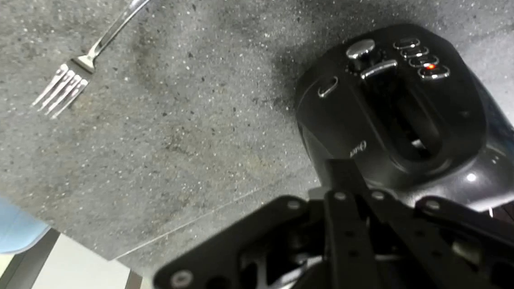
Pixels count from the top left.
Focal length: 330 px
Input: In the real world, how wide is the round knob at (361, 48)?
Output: Best guess: 20 mm.
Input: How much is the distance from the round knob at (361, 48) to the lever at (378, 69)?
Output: Straight line: 23 mm.
